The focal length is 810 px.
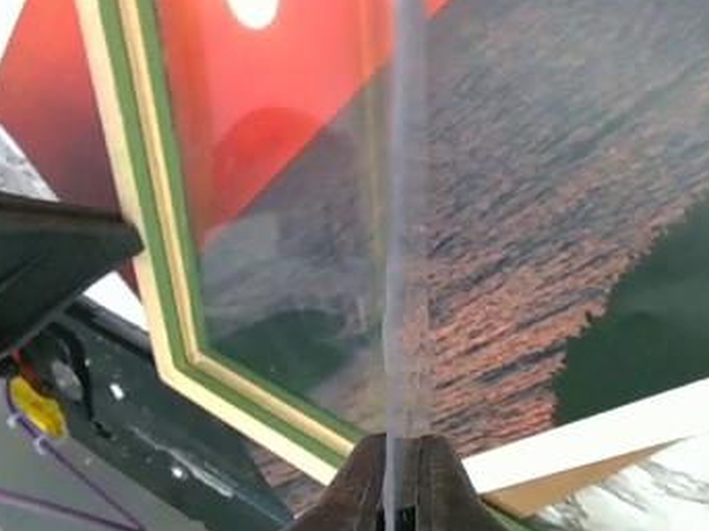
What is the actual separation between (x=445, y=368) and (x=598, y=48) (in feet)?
0.451

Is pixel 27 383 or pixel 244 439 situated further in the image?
pixel 27 383

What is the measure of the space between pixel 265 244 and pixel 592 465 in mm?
161

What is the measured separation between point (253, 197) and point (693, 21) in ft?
0.632

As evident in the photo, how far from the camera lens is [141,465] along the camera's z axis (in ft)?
1.809

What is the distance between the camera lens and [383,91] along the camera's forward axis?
0.895ft

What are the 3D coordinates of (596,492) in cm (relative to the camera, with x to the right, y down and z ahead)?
(8.9, 8.3, 28.5)

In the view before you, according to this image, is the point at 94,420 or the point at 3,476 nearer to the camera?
the point at 94,420

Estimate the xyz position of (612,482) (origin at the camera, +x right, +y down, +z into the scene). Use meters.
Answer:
(0.092, 0.077, 0.277)

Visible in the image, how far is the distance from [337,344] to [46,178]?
0.198 metres

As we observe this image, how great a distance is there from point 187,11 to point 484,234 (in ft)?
0.466

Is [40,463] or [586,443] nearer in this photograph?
[586,443]

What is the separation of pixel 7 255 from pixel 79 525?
17.40 inches

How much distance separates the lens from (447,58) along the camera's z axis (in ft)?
0.814

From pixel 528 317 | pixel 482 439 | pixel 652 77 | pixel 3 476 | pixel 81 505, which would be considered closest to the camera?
pixel 652 77

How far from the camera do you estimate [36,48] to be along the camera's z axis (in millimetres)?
398

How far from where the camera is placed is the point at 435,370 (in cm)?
31.2

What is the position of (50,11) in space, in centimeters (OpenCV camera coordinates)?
(-13.1, -10.9, 37.8)

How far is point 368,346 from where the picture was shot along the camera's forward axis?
0.333 meters

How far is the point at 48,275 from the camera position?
358mm

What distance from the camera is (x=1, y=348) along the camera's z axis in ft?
1.168

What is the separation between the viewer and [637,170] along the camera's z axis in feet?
0.724

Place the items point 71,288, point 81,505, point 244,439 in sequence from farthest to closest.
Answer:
point 81,505, point 244,439, point 71,288
